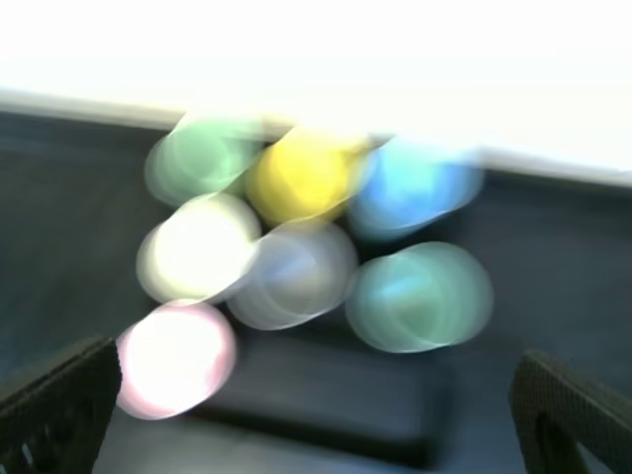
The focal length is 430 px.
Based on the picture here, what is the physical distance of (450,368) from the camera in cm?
38.0

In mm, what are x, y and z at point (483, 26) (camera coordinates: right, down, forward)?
(108, -136, 280)

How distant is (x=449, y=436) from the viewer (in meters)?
0.36

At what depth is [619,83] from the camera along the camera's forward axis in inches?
11.80

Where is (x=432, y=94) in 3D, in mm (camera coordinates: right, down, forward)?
(90, -111, 337)

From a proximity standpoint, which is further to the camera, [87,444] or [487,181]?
[487,181]

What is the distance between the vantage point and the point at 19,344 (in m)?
0.38

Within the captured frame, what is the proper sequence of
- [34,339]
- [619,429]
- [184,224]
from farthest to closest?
[34,339], [184,224], [619,429]

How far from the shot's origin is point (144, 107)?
420 mm

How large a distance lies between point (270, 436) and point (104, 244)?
9.44 inches

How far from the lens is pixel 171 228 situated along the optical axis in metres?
0.33

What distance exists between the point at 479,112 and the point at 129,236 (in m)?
0.34

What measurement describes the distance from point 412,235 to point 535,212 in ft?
0.45

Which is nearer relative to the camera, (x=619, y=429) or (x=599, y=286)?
(x=619, y=429)

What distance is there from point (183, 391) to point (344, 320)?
155 millimetres

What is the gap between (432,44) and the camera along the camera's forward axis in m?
0.30

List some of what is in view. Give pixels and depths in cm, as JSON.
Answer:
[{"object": "pink cup", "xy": [174, 356], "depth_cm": 30.4}]

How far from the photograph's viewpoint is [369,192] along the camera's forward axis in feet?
1.13
